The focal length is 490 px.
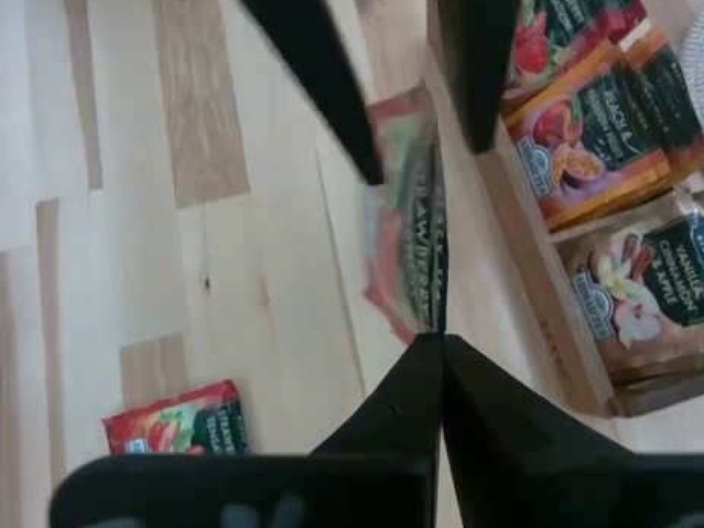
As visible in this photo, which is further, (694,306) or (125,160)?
(125,160)

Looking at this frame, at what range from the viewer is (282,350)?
0.909ft

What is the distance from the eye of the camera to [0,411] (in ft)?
0.955

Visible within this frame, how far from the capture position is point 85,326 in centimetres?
29.6

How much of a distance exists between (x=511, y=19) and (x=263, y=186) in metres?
0.235

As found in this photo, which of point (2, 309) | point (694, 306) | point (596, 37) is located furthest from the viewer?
point (2, 309)

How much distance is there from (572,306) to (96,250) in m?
0.268

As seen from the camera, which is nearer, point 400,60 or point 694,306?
point 694,306

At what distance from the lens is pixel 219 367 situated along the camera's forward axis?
28.0 cm

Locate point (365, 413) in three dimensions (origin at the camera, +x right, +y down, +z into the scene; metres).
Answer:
(0.002, 0.021, 0.070)

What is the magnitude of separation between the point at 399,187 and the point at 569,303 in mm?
132

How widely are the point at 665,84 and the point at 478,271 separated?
0.126 metres

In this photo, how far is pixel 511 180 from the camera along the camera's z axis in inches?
9.17

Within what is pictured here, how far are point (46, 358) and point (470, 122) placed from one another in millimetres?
294

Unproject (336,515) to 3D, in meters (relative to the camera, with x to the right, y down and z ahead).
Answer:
(-0.001, 0.019, 0.037)

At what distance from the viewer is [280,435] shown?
0.267 metres

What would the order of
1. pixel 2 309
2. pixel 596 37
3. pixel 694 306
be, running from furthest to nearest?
pixel 2 309
pixel 596 37
pixel 694 306

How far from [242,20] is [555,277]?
0.847 feet

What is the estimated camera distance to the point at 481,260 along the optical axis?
27.3 centimetres

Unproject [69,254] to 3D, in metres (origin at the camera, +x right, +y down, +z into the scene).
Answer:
(-0.168, -0.005, 0.308)

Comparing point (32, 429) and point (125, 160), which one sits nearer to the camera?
point (32, 429)

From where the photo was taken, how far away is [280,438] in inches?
10.48

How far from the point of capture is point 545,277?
0.752 feet
